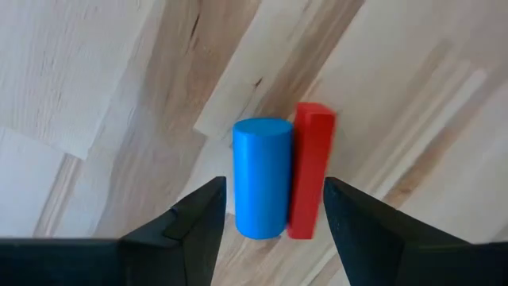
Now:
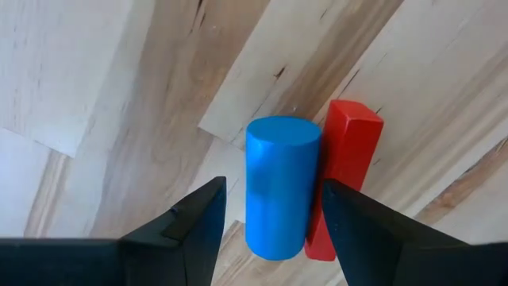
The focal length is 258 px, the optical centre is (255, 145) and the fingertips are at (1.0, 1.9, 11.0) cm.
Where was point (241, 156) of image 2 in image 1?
[229, 153]
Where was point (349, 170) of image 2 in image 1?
[314, 157]
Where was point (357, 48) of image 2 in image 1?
[318, 61]
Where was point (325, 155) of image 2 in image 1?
[296, 147]
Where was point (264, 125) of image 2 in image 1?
[248, 125]
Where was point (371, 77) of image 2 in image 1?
[330, 84]
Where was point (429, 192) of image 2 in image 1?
[389, 178]
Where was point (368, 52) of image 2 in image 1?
[327, 63]
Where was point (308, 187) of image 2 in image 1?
[286, 174]
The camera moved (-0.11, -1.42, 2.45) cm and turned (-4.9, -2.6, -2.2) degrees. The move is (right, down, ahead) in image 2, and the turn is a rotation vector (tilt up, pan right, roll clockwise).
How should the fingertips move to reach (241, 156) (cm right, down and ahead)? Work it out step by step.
Match in image 1: (229, 153)
Lens distortion: small
Corrected for the turn = (229, 153) rotated by (4.9, 2.6, 2.2) degrees = (241, 130)
Shift in y = 130 - 156 = -26 px
Pixels from centre = 130 - 145 = -15 px
Depth = (focal length * move down - pixels from centre * move ahead) / shift = (258 * (-1.42) - (-15) * 2.45) / (-26) = (-366.36 - (-36.75)) / (-26) = -329.61 / (-26) = 12.7 cm
Right of the camera = (x - centre x) * depth / focal length = (241 - 255) * 12.7 / 258 = -0.7 cm
Down from the camera = (y - centre y) * depth / focal length = (156 - 145) * 12.7 / 258 = 0.5 cm
Offset = (right, down, depth) - fingertips = (-0.7, 0.5, 12.7) - (1.0, 1.9, 11.0) = (-1.7, -1.4, 1.7) cm
Is that point where the fingertips would close? no
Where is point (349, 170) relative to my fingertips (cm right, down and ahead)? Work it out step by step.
Match in image 1: (314, 157)
Lens distortion: small
Corrected for the turn = (314, 157) rotated by (4.9, 2.6, 2.2) degrees = (326, 137)
Shift in y = 137 - 170 = -33 px
Pixels from centre = 137 - 145 = -8 px
Depth = (focal length * move down - pixels from centre * move ahead) / shift = (258 * (-1.42) - (-8) * 2.45) / (-33) = (-366.36 - (-19.6)) / (-33) = -346.76 / (-33) = 10.5 cm
Right of the camera = (x - centre x) * depth / focal length = (349 - 255) * 10.5 / 258 = 3.8 cm
Down from the camera = (y - centre y) * depth / focal length = (170 - 145) * 10.5 / 258 = 1.0 cm
Offset = (right, down, depth) - fingertips = (3.8, 1.0, 10.5) - (1.0, 1.9, 11.0) = (2.8, -0.9, -0.5) cm
Is that point where the fingertips would close? maybe
